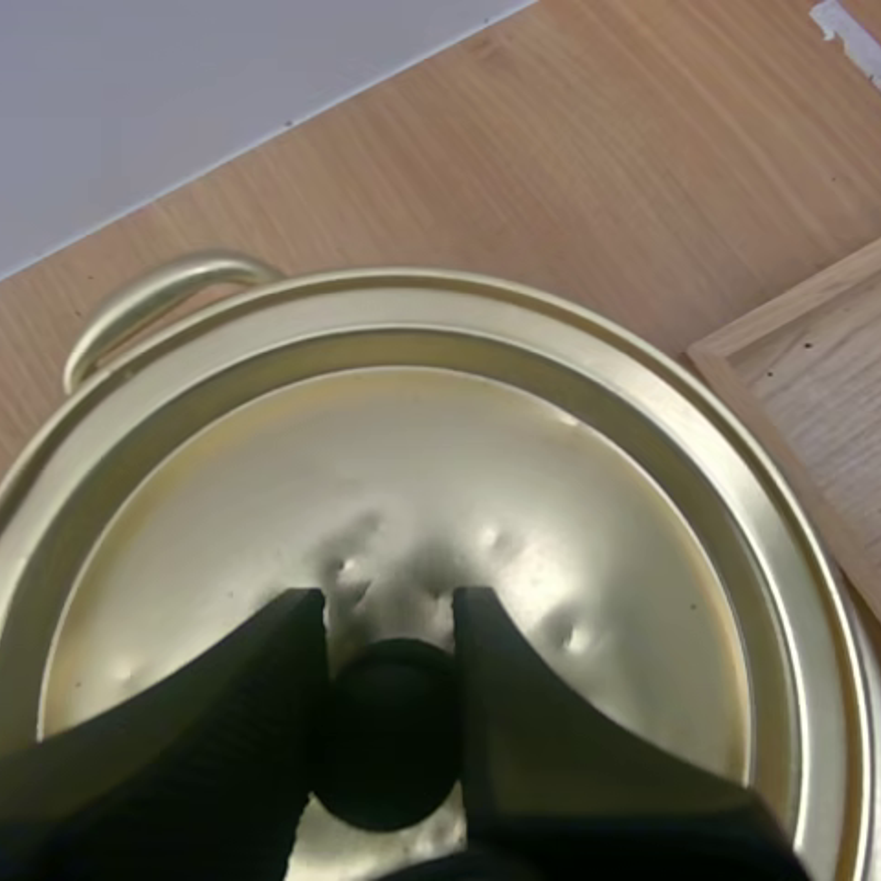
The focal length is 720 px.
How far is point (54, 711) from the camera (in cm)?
13.4
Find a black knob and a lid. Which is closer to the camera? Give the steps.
Black knob: at (390, 738), depth ≈ 11.2 cm
Lid: at (415, 459), depth ≈ 14.3 cm
Compare the depths: 11.2 < 14.3
Answer: black knob
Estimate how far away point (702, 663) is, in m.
0.14
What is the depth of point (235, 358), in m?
0.14
